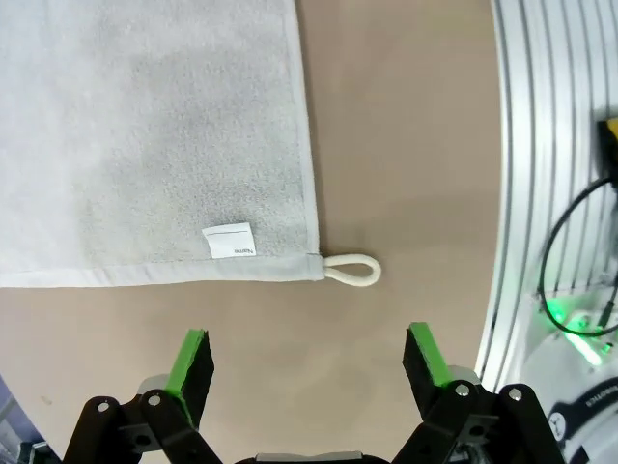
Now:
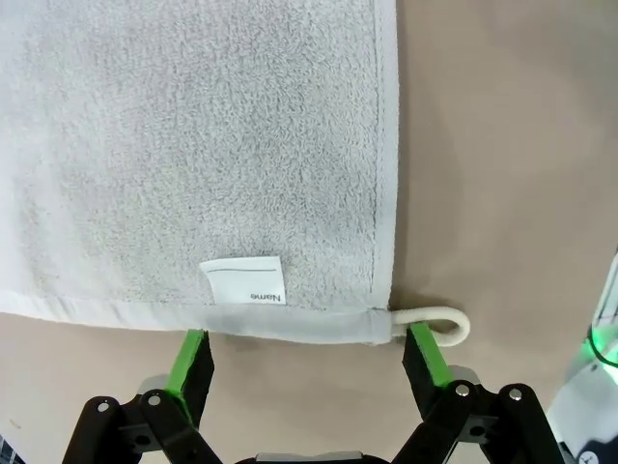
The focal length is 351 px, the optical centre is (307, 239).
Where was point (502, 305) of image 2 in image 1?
[403, 251]
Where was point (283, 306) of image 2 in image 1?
[254, 257]
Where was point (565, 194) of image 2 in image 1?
[434, 169]
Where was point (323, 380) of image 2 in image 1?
[287, 312]
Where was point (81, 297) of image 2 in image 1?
[121, 264]
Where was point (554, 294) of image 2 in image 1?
[445, 242]
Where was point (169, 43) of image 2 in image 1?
[178, 100]
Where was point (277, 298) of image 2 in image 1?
[250, 251]
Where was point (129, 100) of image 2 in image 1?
[157, 133]
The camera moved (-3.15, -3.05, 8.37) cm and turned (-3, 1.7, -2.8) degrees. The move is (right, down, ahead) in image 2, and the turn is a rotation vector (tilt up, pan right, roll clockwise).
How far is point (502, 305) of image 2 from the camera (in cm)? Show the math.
In image 1: (403, 251)
Lens distortion: too large to triangulate
Estimated depth: about 13.7 cm
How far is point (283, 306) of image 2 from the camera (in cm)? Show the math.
In image 1: (254, 257)
Lens distortion: small
Corrected for the turn = (254, 257) rotated by (3, -1.7, 2.8) degrees = (243, 236)
Disparity in y = 236 - 306 = -70 px
Pixels from centre = 236 - 239 = -3 px
Depth = (focal length * move down - pixels from centre * move ahead) / disparity = (351 * (-3.05) - (-3) * 8.37) / (-70) = (-1070.55 - (-25.11)) / (-70) = -1045.44 / (-70) = 14.9 cm
